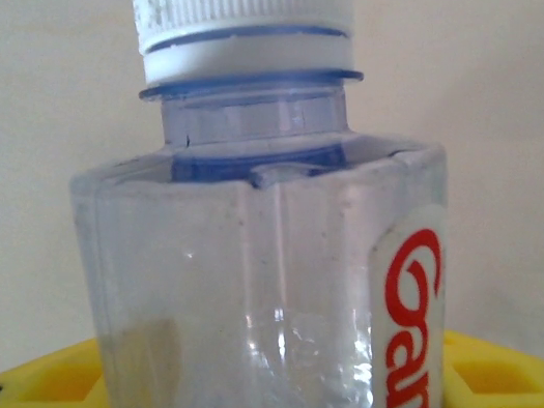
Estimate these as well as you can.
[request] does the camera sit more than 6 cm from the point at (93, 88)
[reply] yes
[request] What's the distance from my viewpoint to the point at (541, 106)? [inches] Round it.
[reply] ~8 in
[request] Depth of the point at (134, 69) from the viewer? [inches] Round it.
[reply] ~5 in
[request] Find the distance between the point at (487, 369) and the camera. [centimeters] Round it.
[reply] ~7 cm
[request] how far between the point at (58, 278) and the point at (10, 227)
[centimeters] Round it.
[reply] ~2 cm
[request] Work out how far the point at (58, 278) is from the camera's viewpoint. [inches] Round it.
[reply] ~5 in
